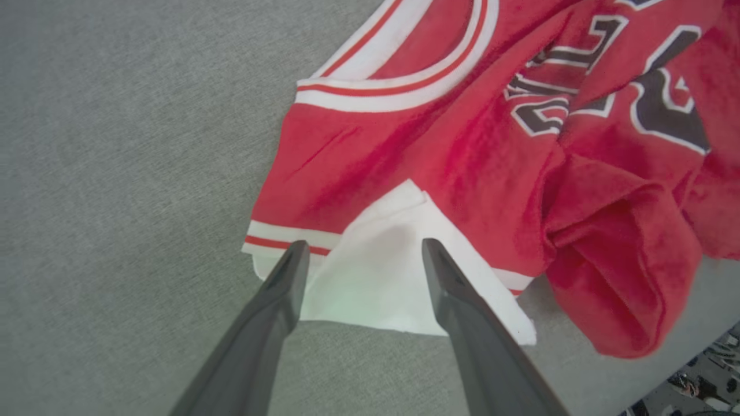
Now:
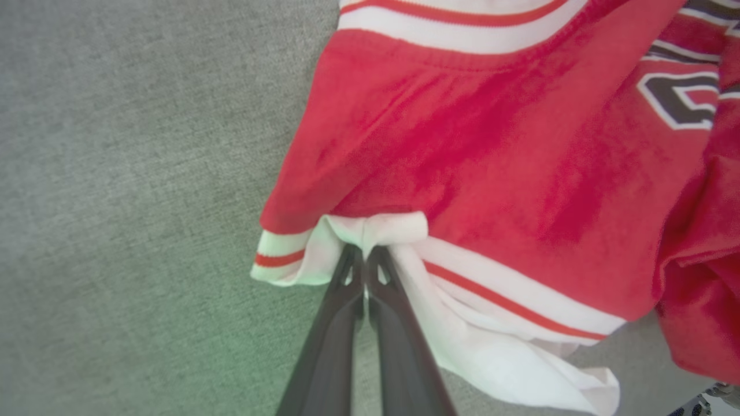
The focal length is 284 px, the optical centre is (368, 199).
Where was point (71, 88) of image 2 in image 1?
[124, 242]
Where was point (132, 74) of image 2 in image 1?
[158, 227]
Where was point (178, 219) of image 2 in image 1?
[198, 310]
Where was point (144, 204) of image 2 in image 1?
[177, 305]
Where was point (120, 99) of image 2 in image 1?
[153, 243]
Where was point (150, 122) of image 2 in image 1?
[173, 254]
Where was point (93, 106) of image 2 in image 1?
[138, 251]
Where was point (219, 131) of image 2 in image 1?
[215, 250]
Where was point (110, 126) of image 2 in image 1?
[150, 261]
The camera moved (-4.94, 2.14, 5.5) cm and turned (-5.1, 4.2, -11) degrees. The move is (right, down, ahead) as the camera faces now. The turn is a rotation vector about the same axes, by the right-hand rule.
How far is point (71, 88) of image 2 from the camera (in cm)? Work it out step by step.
In image 1: (124, 242)
Lens distortion: too large to triangulate
Depth ≈ 9.2 cm
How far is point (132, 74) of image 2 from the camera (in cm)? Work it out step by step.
In image 1: (158, 227)
Lens distortion: too large to triangulate
Depth ≈ 9.5 cm
